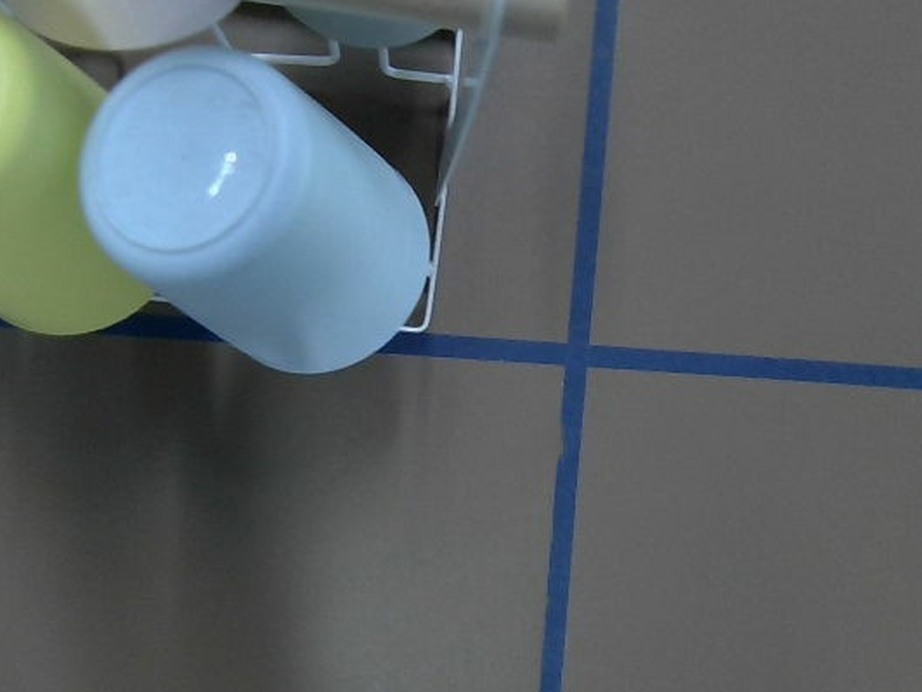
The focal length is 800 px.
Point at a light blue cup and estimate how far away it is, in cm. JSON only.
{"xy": [231, 195], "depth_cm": 17.5}
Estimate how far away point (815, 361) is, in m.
0.36
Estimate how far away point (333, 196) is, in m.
0.19
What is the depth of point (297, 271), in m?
0.19
